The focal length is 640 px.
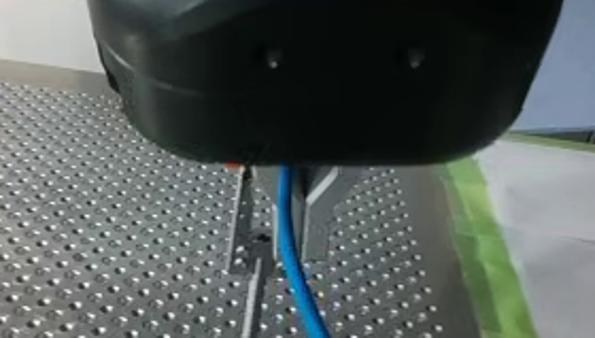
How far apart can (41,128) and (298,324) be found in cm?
33.3

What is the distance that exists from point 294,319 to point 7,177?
0.27 meters

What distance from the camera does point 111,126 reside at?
2.041 feet

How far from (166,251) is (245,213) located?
20.6 centimetres

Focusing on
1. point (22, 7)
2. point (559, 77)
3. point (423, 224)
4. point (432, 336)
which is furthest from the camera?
point (22, 7)

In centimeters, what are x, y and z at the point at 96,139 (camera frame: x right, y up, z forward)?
(-18.7, 2.8, 59.5)

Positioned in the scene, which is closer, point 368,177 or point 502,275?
point 502,275

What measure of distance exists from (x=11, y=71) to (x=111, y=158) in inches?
8.74

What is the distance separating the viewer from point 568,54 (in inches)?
34.34

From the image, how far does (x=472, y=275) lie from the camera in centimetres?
49.8

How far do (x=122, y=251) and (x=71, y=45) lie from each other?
2.765ft

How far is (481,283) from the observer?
48.9 centimetres

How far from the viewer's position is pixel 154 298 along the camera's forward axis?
0.42m

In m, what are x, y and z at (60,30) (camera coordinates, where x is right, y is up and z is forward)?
(-0.433, 0.252, 1.178)

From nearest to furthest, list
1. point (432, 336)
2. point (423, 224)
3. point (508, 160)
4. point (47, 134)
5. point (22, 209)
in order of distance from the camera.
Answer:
point (432, 336)
point (22, 209)
point (423, 224)
point (47, 134)
point (508, 160)

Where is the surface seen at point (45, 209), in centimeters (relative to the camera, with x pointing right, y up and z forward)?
(-19.4, -3.1, 48.6)

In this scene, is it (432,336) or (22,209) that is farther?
(22,209)

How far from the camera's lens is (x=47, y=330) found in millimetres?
378

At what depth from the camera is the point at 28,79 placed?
686 mm

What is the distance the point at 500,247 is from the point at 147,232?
11.25 inches

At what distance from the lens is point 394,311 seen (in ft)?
1.46

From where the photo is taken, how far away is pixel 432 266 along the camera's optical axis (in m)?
0.50

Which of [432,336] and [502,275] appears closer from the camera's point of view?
[432,336]
